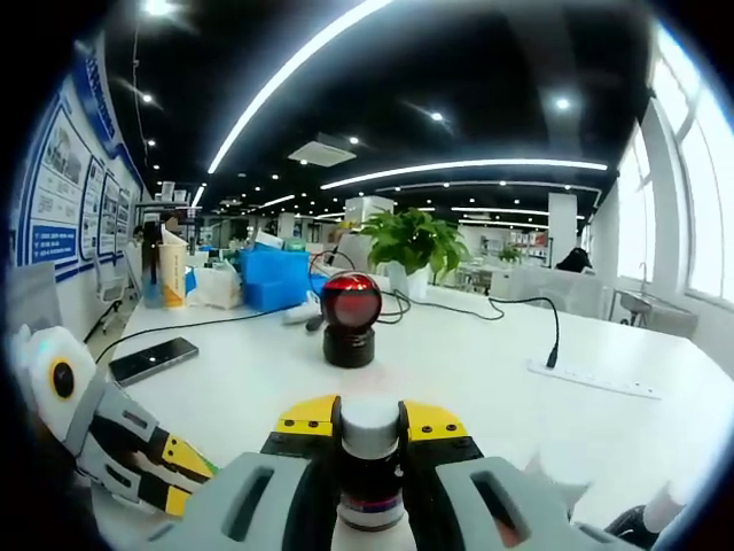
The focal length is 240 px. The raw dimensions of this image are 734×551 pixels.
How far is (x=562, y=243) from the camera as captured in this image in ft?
12.629

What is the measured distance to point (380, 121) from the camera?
2.943m

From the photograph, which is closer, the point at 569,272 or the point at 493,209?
the point at 569,272

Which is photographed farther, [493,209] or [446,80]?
[493,209]

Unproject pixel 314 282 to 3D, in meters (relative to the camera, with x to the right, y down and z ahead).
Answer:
(-0.167, 0.003, 0.632)

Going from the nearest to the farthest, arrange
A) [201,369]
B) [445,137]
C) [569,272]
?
[201,369]
[569,272]
[445,137]

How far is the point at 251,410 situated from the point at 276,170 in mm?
5751

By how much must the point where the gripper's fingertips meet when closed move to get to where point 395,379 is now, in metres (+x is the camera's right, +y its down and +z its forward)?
(0.014, 0.081, 0.193)

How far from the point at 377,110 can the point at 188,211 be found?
3887 millimetres

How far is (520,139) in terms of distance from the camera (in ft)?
8.649

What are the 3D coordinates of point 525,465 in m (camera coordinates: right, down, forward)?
(0.139, 0.172, 0.145)

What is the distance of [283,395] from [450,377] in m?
0.234

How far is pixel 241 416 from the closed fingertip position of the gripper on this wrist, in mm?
195

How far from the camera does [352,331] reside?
0.335m

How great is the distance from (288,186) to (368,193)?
76.23 inches

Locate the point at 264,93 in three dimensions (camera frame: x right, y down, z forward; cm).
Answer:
(-127.0, -211.6, 187.4)

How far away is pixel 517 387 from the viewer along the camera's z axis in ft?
0.936

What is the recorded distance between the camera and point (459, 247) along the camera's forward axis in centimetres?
77.5

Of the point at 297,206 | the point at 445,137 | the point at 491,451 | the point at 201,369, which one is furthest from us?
the point at 297,206

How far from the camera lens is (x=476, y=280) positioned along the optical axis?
400.0 cm

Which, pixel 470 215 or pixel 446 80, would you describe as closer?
pixel 446 80

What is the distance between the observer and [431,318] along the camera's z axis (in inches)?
24.36

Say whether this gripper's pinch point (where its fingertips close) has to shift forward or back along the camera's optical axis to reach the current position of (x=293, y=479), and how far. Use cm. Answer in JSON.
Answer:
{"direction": "back", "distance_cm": 8.4}

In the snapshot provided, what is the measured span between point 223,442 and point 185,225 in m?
5.298

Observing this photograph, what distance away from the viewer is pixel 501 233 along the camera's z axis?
4581 millimetres

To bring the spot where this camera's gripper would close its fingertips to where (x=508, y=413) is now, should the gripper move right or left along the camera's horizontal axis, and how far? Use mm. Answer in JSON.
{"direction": "right", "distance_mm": 147}

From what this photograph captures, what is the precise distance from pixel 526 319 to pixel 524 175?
4.554 meters
